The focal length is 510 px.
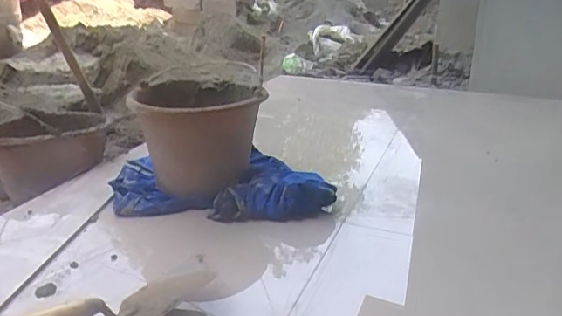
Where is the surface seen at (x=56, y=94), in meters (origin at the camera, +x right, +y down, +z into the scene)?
(-0.949, -0.267, 2.142)

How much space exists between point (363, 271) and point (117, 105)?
5.472 feet

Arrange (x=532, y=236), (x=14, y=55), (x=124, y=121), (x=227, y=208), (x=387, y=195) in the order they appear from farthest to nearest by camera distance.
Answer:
(x=14, y=55)
(x=124, y=121)
(x=532, y=236)
(x=387, y=195)
(x=227, y=208)

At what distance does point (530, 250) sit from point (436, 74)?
1209mm

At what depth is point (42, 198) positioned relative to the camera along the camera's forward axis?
1013 mm

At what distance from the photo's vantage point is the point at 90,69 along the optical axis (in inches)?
91.90

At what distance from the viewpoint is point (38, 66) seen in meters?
2.327

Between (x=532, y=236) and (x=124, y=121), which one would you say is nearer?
(x=532, y=236)

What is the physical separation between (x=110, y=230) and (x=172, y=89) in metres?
0.350

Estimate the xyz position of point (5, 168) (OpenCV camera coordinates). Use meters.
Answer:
(-0.615, 0.024, 1.132)

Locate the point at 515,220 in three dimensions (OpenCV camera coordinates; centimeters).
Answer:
(55.0, 14.6, 119.1)

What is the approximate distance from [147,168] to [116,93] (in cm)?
121.3

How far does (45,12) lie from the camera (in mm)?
1611

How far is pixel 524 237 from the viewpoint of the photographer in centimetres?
122.5

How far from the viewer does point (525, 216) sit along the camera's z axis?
1200 mm

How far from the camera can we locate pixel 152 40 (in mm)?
2655

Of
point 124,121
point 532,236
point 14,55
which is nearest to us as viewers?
point 532,236

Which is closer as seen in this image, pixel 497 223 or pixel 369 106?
pixel 497 223

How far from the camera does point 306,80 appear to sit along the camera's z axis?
2246 millimetres

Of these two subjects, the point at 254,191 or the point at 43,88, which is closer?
the point at 254,191

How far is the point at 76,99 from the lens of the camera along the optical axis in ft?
6.834

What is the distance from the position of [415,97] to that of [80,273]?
157.2 cm

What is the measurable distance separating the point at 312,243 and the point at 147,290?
1.067 ft
